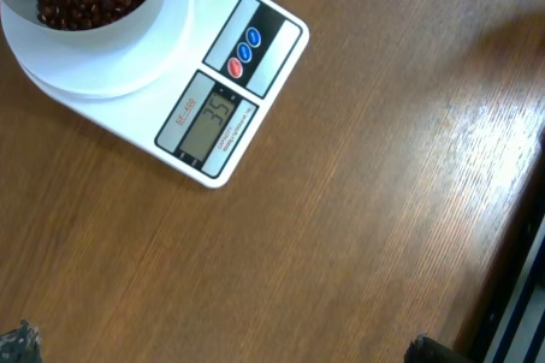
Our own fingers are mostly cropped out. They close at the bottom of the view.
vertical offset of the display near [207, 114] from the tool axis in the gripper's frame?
up: 0.011 meters
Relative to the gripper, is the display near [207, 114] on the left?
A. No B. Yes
B. Yes
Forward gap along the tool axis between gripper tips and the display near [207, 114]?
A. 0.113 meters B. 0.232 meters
B. 0.232 meters
